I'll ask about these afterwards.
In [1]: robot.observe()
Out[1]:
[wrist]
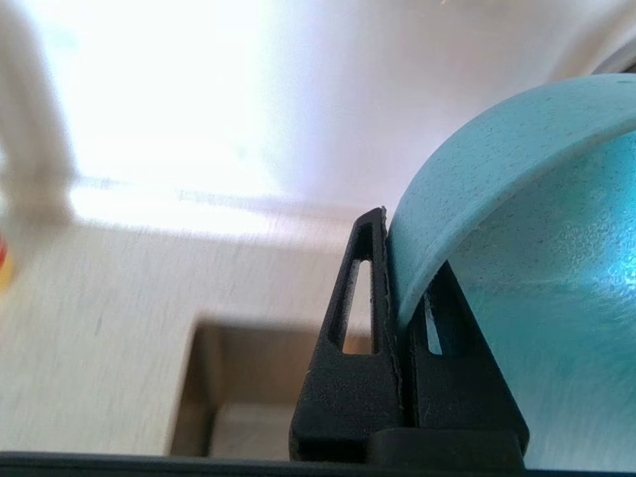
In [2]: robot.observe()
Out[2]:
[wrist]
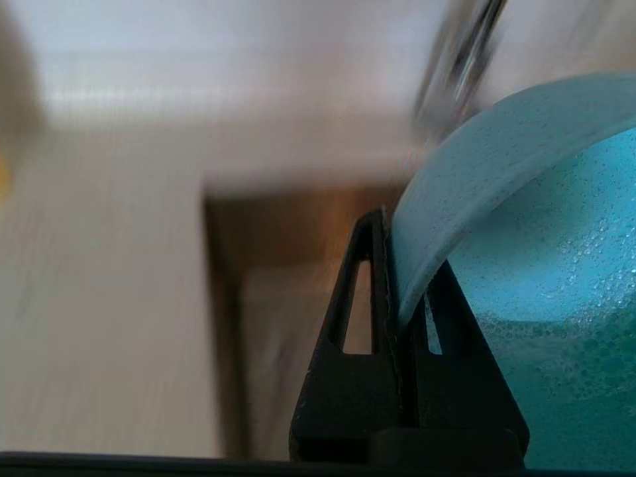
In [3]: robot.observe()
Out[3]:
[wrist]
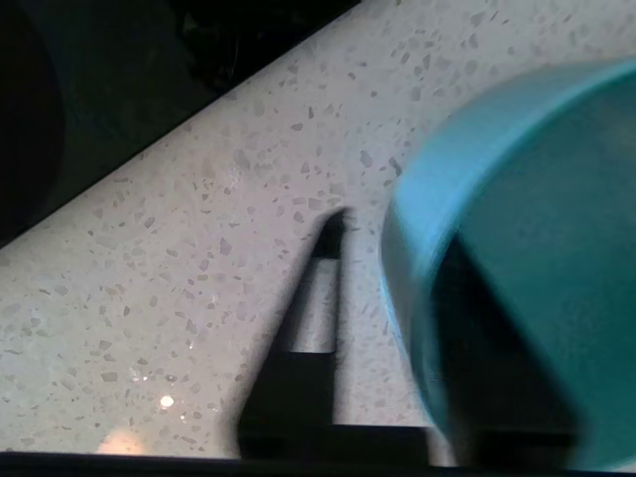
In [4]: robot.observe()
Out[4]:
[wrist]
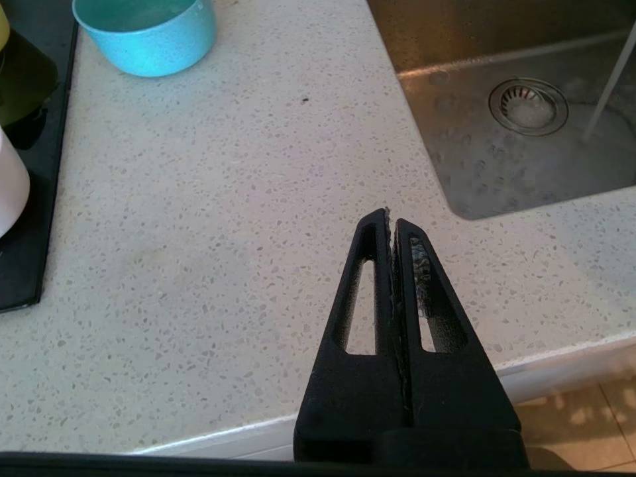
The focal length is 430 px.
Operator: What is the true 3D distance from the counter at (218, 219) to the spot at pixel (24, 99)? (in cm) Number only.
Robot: 22.2
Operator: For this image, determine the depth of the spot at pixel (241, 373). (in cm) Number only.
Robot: 26.5
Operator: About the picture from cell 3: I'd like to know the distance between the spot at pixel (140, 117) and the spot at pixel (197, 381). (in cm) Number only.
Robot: 8.5
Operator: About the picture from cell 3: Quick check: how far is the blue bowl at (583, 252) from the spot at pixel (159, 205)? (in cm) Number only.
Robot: 14.2
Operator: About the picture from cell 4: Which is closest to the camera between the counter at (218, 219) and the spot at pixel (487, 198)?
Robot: counter at (218, 219)
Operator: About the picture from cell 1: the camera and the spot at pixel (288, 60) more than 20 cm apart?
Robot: Yep
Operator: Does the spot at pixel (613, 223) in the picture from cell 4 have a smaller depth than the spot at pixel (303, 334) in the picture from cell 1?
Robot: Yep
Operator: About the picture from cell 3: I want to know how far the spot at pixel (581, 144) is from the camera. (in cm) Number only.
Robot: 13.4
